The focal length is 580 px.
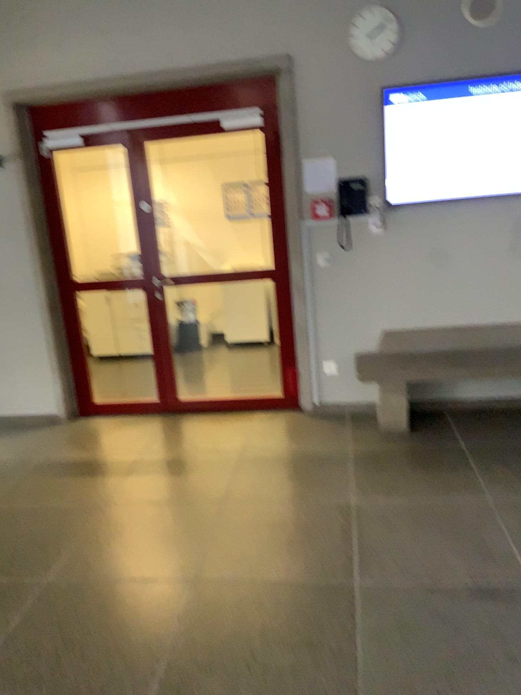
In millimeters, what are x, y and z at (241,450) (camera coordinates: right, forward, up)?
(-117, 3811, -729)

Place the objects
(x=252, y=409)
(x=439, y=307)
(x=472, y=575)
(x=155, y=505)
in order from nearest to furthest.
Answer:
(x=472, y=575), (x=155, y=505), (x=439, y=307), (x=252, y=409)

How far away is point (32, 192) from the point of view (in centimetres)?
429

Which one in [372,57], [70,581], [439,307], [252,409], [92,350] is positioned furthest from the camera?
[92,350]

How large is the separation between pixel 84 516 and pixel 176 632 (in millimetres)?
1158

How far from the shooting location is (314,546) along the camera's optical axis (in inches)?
106

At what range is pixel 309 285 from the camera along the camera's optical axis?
13.5 feet

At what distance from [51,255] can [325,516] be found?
2847 mm

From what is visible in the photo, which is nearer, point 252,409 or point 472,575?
point 472,575

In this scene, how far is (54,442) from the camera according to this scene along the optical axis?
13.9 feet

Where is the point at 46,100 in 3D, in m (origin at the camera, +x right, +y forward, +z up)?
(-1.52, 4.13, 1.71)

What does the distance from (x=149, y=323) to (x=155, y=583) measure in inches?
91.5

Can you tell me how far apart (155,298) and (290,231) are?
116cm

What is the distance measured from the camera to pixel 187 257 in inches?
175

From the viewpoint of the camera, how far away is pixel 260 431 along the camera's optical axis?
4.16 metres

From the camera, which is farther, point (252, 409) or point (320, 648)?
point (252, 409)

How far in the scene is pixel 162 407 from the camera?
14.9 feet

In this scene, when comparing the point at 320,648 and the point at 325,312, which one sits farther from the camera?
the point at 325,312

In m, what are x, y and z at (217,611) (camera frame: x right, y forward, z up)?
(-0.17, 2.30, -1.07)

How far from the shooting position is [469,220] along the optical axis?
3.89m

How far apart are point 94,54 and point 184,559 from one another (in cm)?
335

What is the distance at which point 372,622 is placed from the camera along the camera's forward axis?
2.18m

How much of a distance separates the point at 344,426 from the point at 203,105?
2.45m
